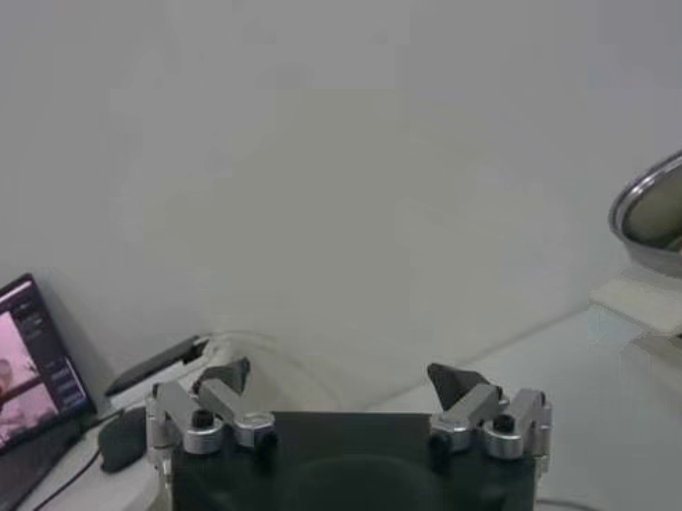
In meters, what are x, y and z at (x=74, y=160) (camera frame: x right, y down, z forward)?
(-0.400, -0.143, 0.666)

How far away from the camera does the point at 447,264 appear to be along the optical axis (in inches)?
26.92

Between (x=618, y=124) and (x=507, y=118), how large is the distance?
5.75 inches

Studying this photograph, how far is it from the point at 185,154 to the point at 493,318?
1.708 feet

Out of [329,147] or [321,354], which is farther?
[321,354]

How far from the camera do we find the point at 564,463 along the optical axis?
47.7 cm

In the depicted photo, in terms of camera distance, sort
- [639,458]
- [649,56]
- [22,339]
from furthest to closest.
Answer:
[22,339]
[649,56]
[639,458]

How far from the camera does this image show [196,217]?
2.235 feet

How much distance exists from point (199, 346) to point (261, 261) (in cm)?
16.2

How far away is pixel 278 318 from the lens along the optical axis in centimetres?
71.6

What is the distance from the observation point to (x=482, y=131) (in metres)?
0.634

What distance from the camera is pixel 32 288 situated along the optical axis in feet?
2.286

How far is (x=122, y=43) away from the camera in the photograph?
62.3 centimetres

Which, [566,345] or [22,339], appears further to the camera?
[22,339]

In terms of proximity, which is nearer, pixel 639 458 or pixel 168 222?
pixel 639 458

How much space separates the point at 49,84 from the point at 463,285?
674mm

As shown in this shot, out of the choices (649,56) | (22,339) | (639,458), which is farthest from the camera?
(22,339)

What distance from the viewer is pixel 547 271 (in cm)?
68.0

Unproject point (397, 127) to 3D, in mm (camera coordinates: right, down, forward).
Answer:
(78, -177, 637)

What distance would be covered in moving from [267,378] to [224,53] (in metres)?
0.496

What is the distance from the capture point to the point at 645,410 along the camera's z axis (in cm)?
48.5

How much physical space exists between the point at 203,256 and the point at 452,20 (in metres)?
0.480

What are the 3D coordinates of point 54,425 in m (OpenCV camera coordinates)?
(-0.464, 0.275, 0.714)
